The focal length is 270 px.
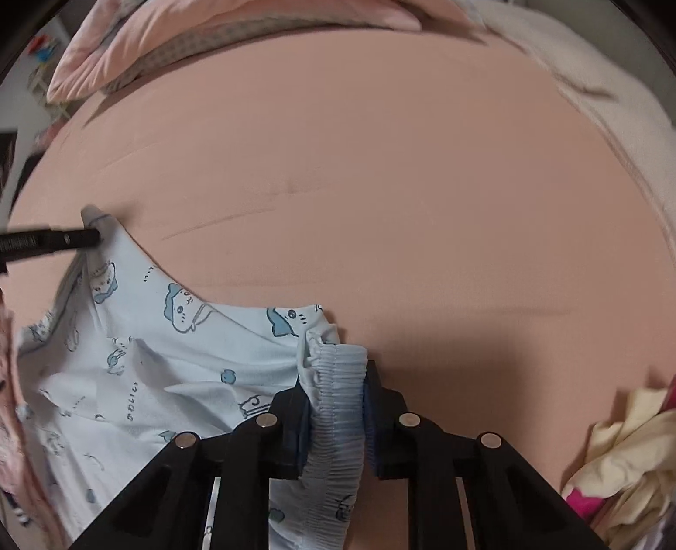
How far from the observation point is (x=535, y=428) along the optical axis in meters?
0.088

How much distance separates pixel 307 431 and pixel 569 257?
16.9 centimetres

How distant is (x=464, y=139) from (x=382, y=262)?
4.58 inches

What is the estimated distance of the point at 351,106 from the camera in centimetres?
18.0

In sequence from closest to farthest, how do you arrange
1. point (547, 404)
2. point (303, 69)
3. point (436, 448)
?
point (436, 448) → point (547, 404) → point (303, 69)

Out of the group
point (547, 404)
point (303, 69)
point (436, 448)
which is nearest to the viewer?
point (436, 448)

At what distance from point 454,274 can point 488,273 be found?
0.019 meters

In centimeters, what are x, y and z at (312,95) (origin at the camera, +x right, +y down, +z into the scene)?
(-2.2, -15.5, 19.3)

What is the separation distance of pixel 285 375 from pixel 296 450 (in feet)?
0.156

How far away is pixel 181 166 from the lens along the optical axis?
0.587ft

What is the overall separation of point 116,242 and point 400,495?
245 mm

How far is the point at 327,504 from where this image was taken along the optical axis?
0.268 ft

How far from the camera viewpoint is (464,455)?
60 millimetres

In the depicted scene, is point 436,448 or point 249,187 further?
point 249,187

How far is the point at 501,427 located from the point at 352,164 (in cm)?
16.3

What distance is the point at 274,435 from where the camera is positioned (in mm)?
70

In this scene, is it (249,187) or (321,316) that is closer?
(321,316)

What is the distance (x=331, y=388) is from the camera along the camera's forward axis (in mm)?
97

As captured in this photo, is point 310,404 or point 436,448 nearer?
point 436,448

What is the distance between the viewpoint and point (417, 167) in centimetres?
14.9

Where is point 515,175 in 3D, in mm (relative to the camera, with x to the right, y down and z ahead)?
(118, -69, 142)

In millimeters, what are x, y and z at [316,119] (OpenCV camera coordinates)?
(-16, -117, 177)

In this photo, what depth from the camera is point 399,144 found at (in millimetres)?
158
